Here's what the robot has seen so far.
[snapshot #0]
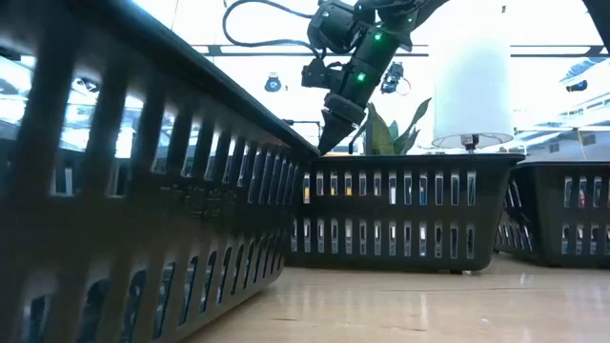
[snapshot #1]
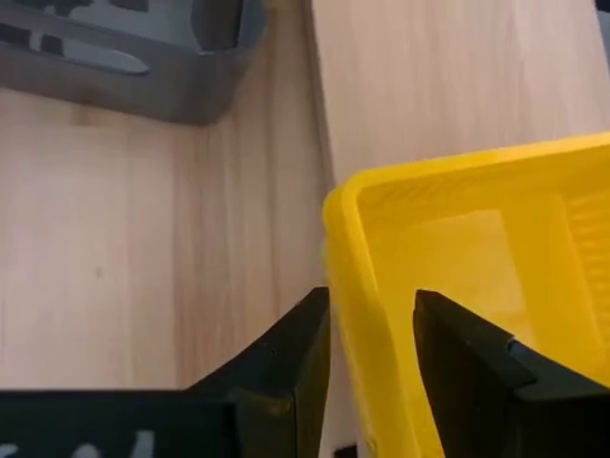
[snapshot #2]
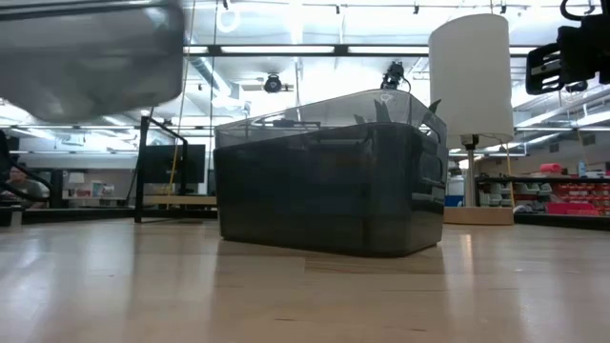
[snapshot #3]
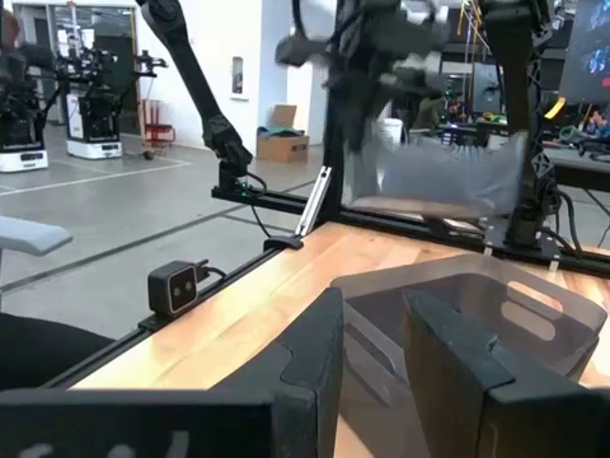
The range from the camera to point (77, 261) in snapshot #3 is 2574 mm.
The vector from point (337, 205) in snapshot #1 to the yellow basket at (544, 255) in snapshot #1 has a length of 127 mm.
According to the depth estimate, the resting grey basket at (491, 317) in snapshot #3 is 402 mm from the camera.
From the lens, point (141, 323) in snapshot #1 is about 201 mm away.
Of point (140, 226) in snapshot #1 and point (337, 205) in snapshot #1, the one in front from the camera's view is point (337, 205) in snapshot #1.
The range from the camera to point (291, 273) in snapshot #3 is 585 mm.
